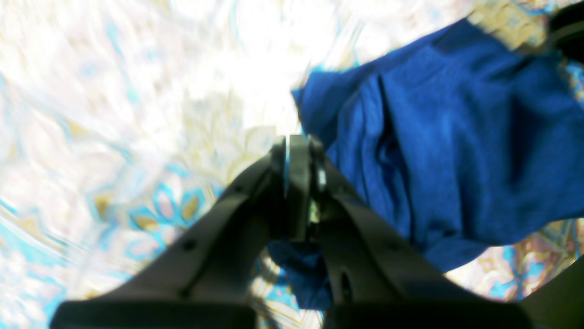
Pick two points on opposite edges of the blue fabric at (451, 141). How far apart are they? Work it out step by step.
Real span ≈ 17.5 cm
Edge pixels: (411, 44), (494, 245)
Span in the image = √((494 - 411)² + (245 - 44)²) = 217 px
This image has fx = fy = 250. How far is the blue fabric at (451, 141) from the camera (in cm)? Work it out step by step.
Distance from the camera = focal length × real span / span in the image = 250 × 17.5 / 217 = 20.2 cm
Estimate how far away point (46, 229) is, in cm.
16.2
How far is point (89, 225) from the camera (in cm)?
16.5
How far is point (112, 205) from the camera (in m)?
0.168
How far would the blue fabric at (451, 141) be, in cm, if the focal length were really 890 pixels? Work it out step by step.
Distance from the camera = focal length × real span / span in the image = 890 × 17.5 / 217 = 71.8 cm
